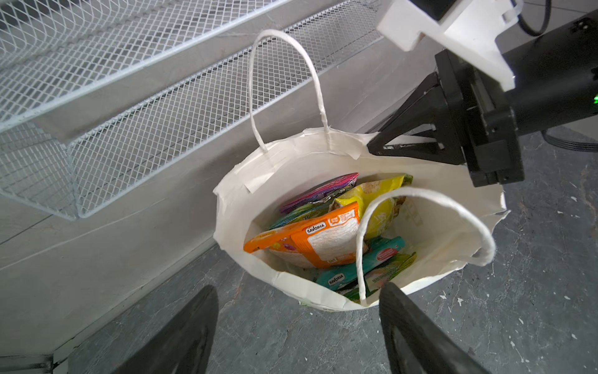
Question: What's the remaining forward stroke to the orange packet at pixel (310, 240), in inches?
Answer: 4.3 in

Question: How much do the fingers need to go left or right to get in line with the orange packet at pixel (310, 240), in inches?
Answer: 0.5 in right

